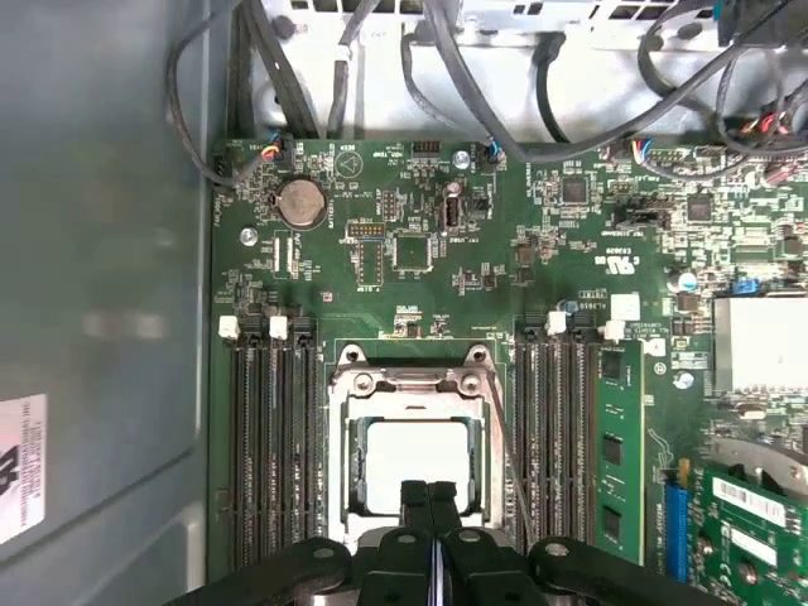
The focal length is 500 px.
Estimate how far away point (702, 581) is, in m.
0.203
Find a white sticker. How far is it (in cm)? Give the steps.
Position in the image: (19, 469)
Opposite edges: (23, 398), (23, 532)
Size in the image = 532 − 398 = 134 px
Physical size ≈ 3.0 cm
Depth = focal length × physical size / size in the image = 500 × 3.0 / 134 = 11.2 cm
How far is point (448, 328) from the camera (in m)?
0.223
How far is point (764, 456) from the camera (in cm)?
17.4
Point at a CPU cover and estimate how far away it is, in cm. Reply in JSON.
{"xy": [410, 390], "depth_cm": 21.5}
